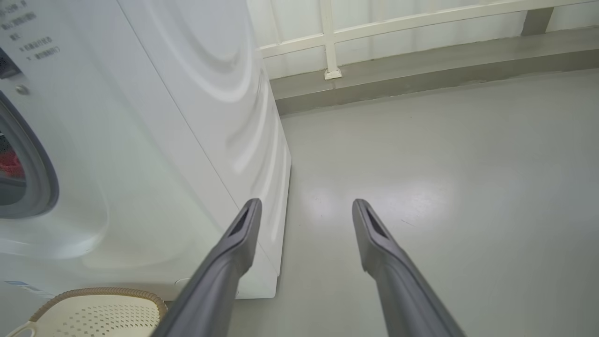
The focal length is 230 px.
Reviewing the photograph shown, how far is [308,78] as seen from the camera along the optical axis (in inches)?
39.41

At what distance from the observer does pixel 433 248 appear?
0.448m

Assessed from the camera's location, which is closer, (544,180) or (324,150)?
(544,180)

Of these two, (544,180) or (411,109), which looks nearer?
(544,180)

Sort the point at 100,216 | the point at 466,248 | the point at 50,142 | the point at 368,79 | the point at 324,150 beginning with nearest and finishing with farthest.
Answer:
1. the point at 50,142
2. the point at 100,216
3. the point at 466,248
4. the point at 324,150
5. the point at 368,79

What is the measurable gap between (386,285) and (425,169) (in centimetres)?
61.6

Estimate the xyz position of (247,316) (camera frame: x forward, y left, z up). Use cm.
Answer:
(42.8, 9.7, -27.8)

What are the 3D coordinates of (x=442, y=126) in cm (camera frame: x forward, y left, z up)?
(71.0, -45.0, 13.2)

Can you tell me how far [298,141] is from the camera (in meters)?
0.814

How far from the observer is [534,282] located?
14.35 inches

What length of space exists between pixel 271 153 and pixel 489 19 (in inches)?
42.64

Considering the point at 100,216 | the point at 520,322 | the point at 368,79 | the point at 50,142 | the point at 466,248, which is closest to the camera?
the point at 50,142

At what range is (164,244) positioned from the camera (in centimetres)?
28.8

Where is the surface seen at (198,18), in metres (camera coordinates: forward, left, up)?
(0.265, 0.119, 0.178)

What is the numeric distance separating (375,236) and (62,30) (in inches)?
8.06

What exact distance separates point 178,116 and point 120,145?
5.3 cm

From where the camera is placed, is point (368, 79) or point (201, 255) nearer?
point (201, 255)

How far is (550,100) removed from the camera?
27.26 inches

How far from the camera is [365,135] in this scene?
760mm

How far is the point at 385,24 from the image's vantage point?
836mm

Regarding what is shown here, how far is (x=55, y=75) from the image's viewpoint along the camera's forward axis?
0.146m

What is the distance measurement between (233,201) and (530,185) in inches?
25.19

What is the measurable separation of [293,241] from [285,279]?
8.4 cm
